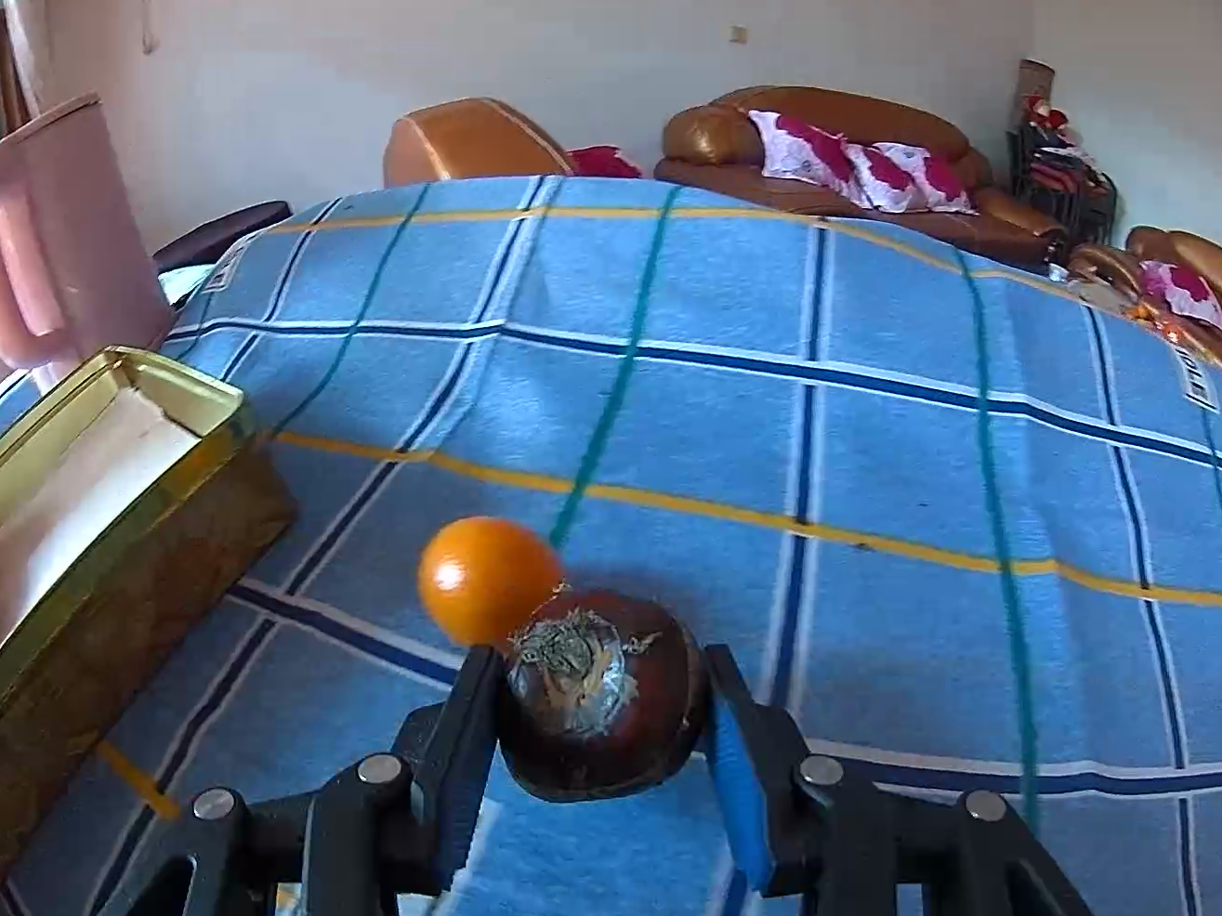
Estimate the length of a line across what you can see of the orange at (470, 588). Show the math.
Physical size ~ 3.4 cm
Opposite edges: (436, 623), (530, 529)
Size in the image = sqrt((530 - 436)**2 + (623 - 529)**2) = 133 px
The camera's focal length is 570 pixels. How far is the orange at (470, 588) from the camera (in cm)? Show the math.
Depth = focal length * physical size / size in the image = 570 * 3.4 / 133 = 14.6 cm
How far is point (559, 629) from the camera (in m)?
0.108
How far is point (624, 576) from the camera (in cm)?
17.1
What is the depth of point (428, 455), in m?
0.215
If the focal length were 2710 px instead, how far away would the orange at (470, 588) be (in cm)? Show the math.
Depth = focal length * physical size / size in the image = 2710 * 3.4 / 133 = 69.3 cm
